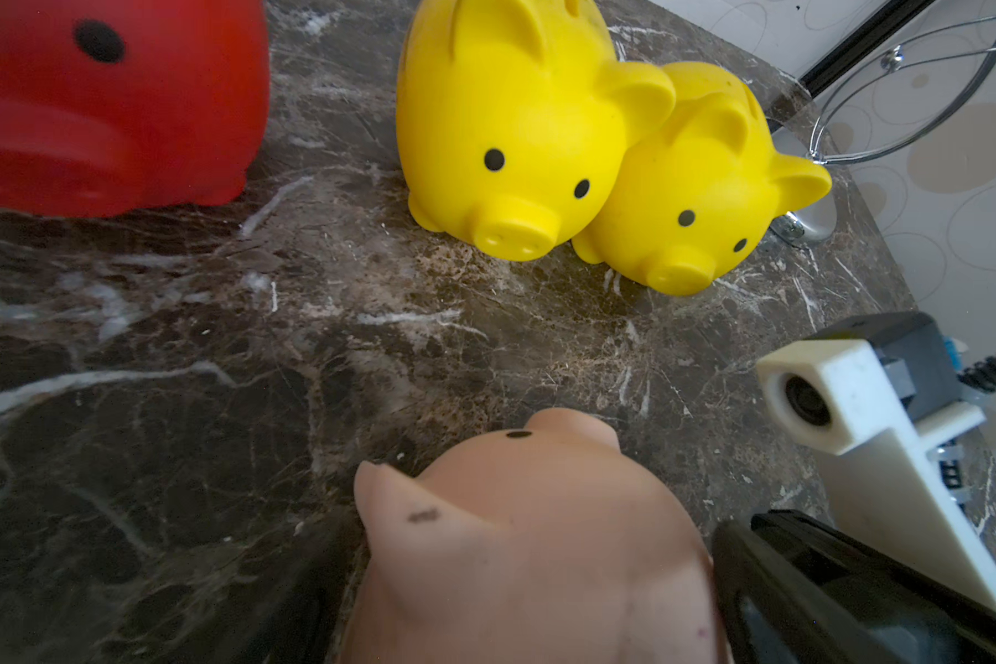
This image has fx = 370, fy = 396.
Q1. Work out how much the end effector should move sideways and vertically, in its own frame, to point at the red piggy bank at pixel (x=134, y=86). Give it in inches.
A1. Left: 3.7 in and up: 3.8 in

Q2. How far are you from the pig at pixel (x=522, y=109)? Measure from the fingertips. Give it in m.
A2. Approximately 0.124 m

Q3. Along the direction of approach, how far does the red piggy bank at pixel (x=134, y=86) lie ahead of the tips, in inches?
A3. Approximately 1.6 in

